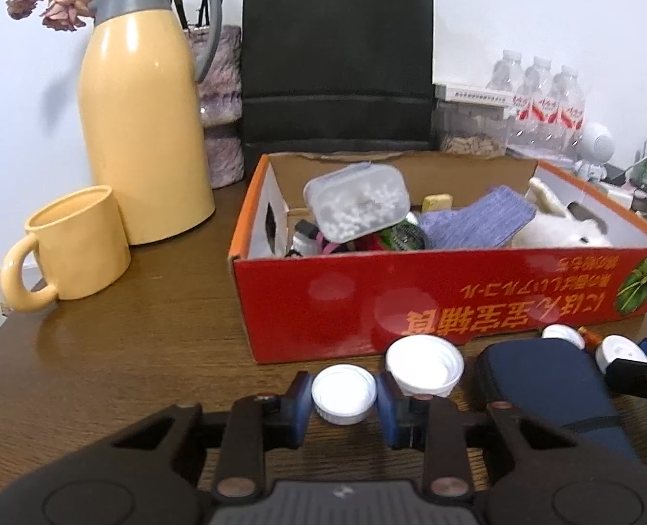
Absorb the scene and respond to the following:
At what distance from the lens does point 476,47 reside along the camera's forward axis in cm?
49.3

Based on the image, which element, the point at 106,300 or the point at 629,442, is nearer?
the point at 629,442

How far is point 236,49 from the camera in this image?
43.0 centimetres

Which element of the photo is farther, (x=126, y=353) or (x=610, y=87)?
(x=610, y=87)

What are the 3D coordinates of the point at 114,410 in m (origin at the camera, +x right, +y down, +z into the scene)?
(-0.124, 0.083, 0.173)

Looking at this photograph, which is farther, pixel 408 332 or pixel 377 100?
pixel 377 100

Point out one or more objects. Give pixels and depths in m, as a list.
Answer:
- bigger ribbed cap (424, 373): 0.175 m
- bead tub (358, 202): 0.240 m
- mug (75, 246): 0.255 m
- small white cap (344, 395): 0.139 m
- red box (441, 295): 0.184 m
- dark blue case (549, 387): 0.139 m

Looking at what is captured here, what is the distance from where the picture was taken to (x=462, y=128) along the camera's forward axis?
45.4cm

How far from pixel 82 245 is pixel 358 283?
0.784ft

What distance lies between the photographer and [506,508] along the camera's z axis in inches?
1.77

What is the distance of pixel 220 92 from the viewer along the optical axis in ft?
1.433

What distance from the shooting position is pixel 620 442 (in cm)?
10.1

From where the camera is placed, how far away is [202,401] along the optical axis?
182 millimetres

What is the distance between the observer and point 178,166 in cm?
34.6

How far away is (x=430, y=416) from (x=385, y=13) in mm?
476

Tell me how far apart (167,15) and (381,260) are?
345 millimetres

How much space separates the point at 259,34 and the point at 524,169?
14.90 inches

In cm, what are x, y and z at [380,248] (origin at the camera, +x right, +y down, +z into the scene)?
(4.1, -1.0, 26.0)
